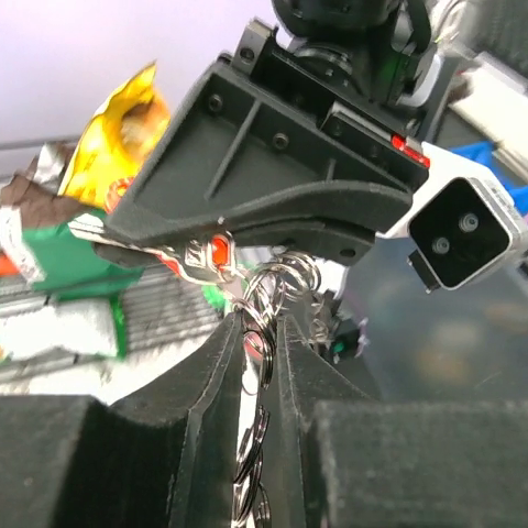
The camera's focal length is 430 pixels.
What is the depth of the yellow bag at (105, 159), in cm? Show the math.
Physical span ≈ 14.7 cm
Edge pixels: (79, 200), (152, 86)
Span in the image = √((152 − 79)² + (200 − 86)²) = 135 px
Distance = focal length × physical span / span in the image = 430 × 14.7 / 135 = 46.8 cm
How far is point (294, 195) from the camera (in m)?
0.160
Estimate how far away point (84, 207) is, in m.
0.444
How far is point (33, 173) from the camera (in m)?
0.450
